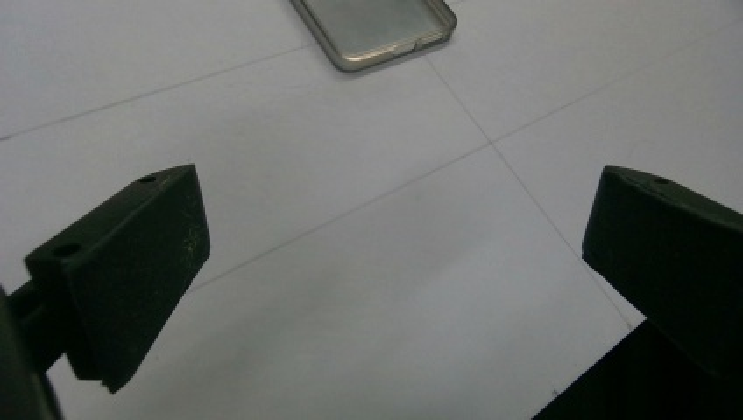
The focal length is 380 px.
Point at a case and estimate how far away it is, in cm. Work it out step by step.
Location: (370, 30)
Edge pixels: (316, 35), (449, 35)
Span in the image = 449 − 316 = 133 px
Physical span ≈ 7.6 cm
Distance from the camera = focal length × physical span ÷ span in the image = 380 × 7.6 ÷ 133 = 21.7 cm
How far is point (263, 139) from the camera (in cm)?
17.3
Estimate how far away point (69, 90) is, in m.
0.165
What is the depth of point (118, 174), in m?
0.153
